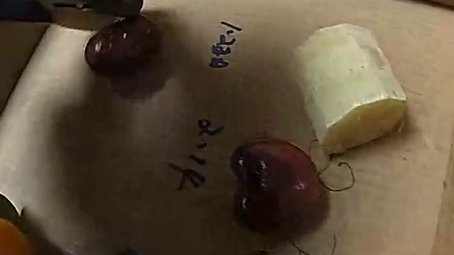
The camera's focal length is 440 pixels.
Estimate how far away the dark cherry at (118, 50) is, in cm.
18.1
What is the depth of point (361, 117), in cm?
12.7
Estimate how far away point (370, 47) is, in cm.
13.1
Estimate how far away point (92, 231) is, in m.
0.162
